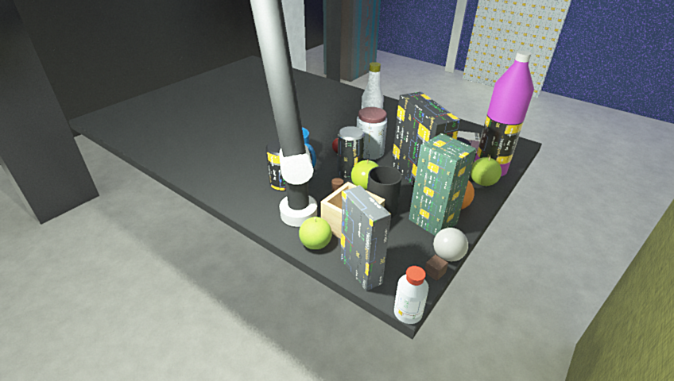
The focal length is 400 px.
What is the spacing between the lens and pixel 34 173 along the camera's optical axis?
1851 mm

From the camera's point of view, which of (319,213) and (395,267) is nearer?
(395,267)

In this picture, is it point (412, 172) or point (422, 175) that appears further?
point (412, 172)

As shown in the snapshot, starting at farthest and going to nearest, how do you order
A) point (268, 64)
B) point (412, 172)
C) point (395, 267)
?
1. point (412, 172)
2. point (395, 267)
3. point (268, 64)

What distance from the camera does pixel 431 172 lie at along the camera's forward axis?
0.80 meters

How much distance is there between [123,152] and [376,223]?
0.83 m

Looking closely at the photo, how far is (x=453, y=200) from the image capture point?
819mm

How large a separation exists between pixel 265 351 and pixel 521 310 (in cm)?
101.9

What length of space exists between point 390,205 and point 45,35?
2.48 meters

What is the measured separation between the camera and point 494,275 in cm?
174.3

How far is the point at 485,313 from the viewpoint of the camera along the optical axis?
5.202 ft

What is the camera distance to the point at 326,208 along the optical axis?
0.84 metres

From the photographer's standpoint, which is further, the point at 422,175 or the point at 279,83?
the point at 422,175

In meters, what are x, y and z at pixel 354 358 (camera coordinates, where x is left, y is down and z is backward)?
(-0.064, 0.602, -1.426)

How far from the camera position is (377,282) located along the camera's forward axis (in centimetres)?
75.0

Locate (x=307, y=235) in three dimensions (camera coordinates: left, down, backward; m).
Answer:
(0.058, 0.090, -0.793)

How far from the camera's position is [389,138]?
1202mm

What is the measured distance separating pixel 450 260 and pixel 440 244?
0.04 metres

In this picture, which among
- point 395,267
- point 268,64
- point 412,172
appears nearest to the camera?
point 268,64

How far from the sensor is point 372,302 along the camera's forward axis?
2.378ft

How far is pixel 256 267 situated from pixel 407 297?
1218 mm

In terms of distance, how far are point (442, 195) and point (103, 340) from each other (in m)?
1.38

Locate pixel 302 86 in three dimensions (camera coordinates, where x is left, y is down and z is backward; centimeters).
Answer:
(13.1, -39.7, -151.1)
